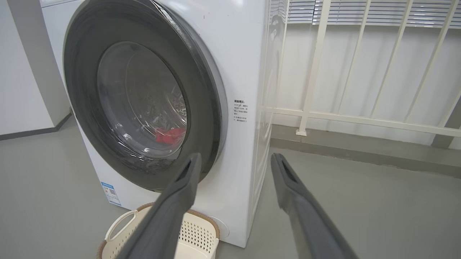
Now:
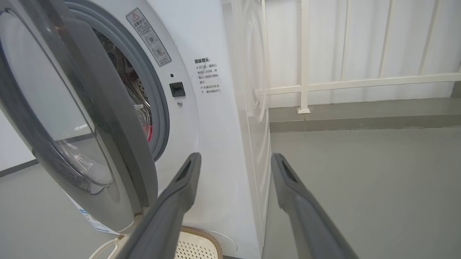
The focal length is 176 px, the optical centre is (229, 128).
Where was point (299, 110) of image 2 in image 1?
[297, 132]
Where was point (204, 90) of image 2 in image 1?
[236, 119]
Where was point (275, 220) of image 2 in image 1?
[261, 220]
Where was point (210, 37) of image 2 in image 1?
[248, 89]
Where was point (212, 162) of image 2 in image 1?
[228, 165]
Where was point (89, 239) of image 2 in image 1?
[102, 208]
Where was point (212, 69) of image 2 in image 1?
[244, 108]
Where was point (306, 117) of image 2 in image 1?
[302, 139]
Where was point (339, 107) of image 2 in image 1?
[332, 135]
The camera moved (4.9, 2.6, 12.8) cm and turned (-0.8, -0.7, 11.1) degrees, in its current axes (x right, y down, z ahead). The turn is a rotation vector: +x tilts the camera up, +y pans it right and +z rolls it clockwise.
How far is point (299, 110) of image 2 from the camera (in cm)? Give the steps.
Match in image 1: (297, 132)
Lens distortion: small
Corrected for the turn = (297, 132) rotated by (0.8, 0.7, -11.1) degrees = (299, 116)
Shift in y = 116 − 110 = 6 px, too small to triangulate
Estimated depth ≈ 104.9 cm
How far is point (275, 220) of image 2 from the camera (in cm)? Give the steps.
Match in image 1: (261, 220)
Lens distortion: small
Corrected for the turn = (261, 220) rotated by (0.8, 0.7, -11.1) degrees = (280, 209)
Shift in y = 209 − 220 = -11 px
Pixels from centre = 209 − 128 = 81 px
Depth = (focal length × move down − pixels from centre × move ahead) / shift = (176 × 2.6 − 81 × 12.8) / (-11) = (457.6 − 1036.8) / (-11) = -579.2 / (-11) = 52.7 cm
